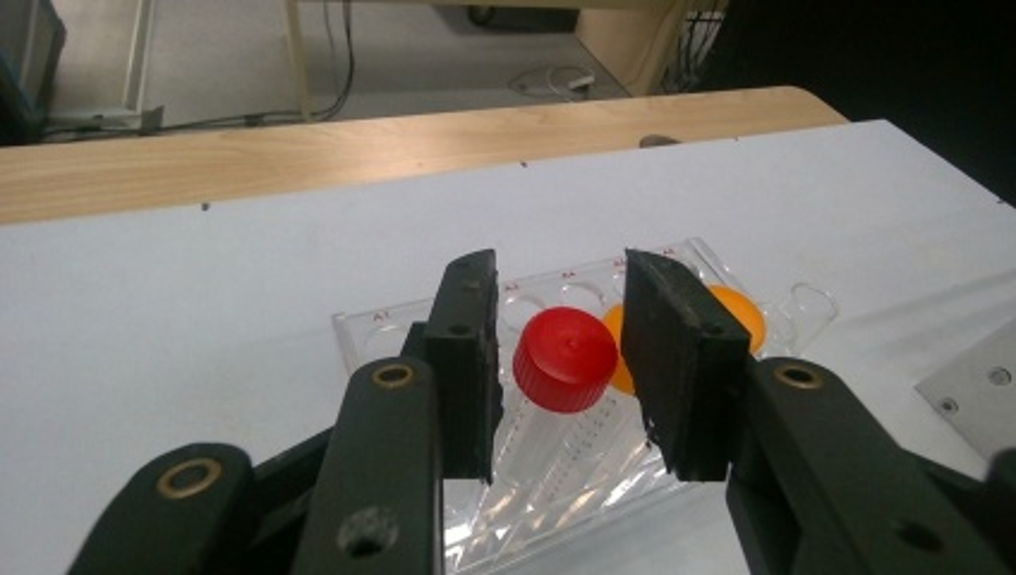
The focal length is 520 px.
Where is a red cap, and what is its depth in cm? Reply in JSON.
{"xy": [566, 353], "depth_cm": 9.3}
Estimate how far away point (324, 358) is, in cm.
24.1
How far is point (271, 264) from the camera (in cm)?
27.2
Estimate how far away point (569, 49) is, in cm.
215.8
